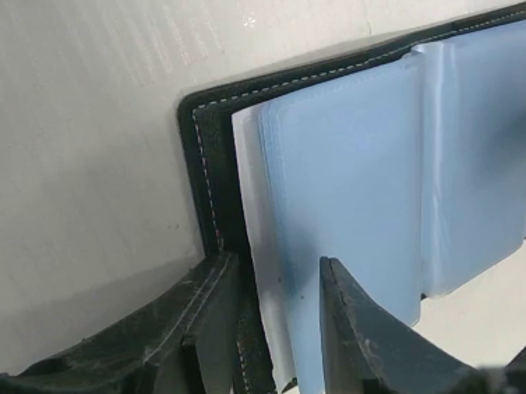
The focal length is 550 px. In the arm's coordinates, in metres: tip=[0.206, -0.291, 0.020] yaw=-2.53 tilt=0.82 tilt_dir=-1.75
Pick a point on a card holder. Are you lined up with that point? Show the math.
Card holder: at (205, 113)
Where the gripper would land if lowered vertically: (265, 256)
Offset right in the image ≈ -0.015 m
Offset up in the image ≈ 0.041 m
Image right, in the arm's axes = (cos(yaw), sin(yaw)) = (cos(-2.53), sin(-2.53)) = (-0.819, -0.574)
Image up, in the arm's axes = (-sin(yaw), cos(yaw)) = (0.574, -0.819)
Move = offset right × image right + offset up × image up = -0.015 × (-0.819, -0.574) + 0.041 × (0.574, -0.819) = (0.036, -0.025) m
Goal = tip + move = (0.206, -0.291) + (0.036, -0.025) = (0.242, -0.316) m
Distance to move = √(0.036² + (-0.025)²) = 0.044 m
Lined up (within 0.02 m)? 0.044 ≥ 0.02, so no
